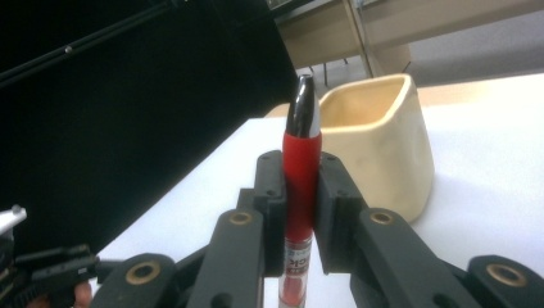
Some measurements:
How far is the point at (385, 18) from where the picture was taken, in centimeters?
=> 149.7
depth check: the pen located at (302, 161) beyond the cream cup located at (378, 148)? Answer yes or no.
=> no
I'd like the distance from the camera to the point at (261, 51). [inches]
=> 55.8
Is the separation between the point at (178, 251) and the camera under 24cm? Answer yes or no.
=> no
